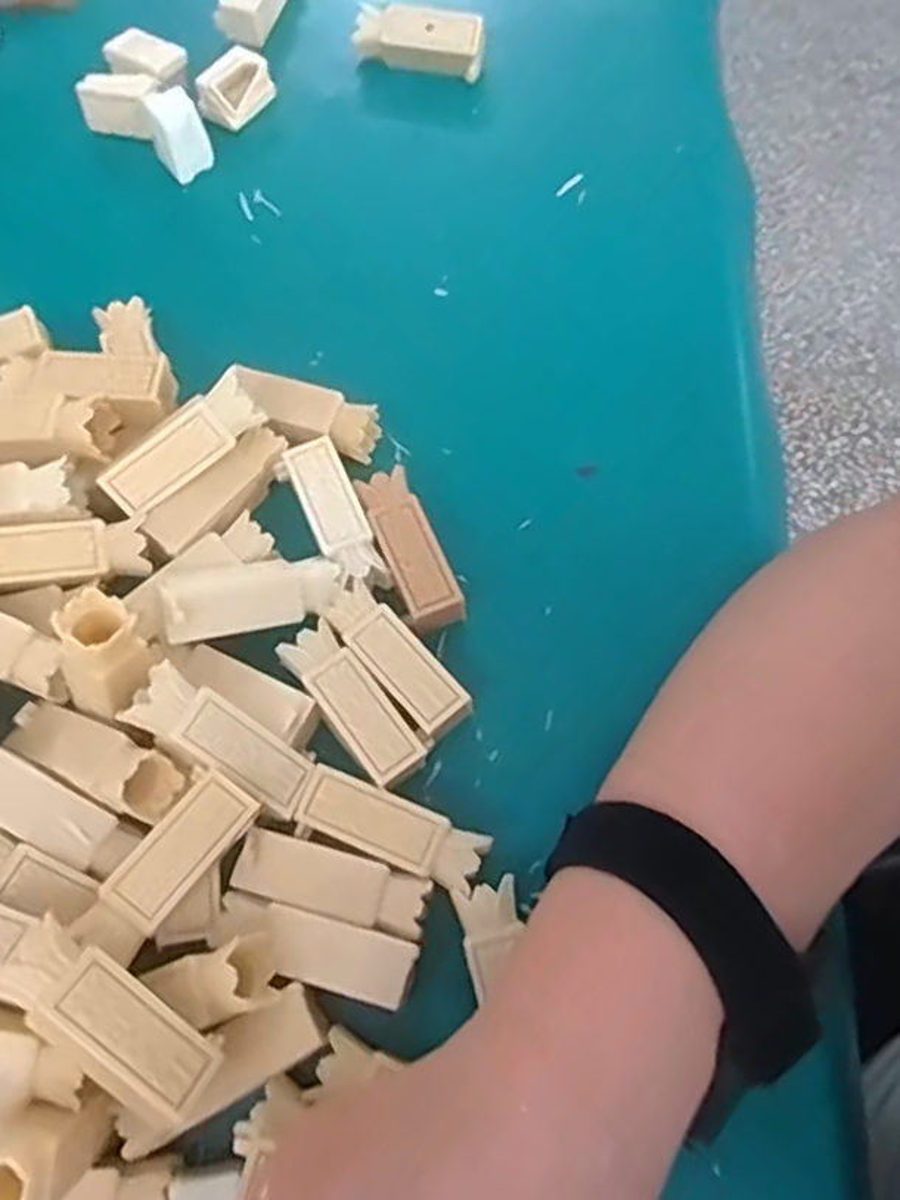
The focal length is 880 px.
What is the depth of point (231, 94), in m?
0.41
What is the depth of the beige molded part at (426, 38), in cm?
42.8
